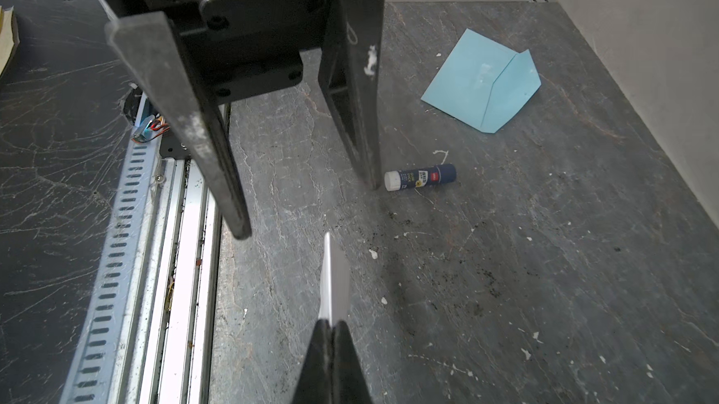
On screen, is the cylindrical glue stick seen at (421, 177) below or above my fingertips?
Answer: Above.
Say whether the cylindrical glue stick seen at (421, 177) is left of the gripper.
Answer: No.
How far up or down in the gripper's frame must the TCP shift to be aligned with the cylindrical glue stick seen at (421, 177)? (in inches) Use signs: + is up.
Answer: -3.4
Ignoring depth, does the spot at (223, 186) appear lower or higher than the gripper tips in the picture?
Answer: Higher.
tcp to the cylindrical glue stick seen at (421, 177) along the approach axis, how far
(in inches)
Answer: 10.7
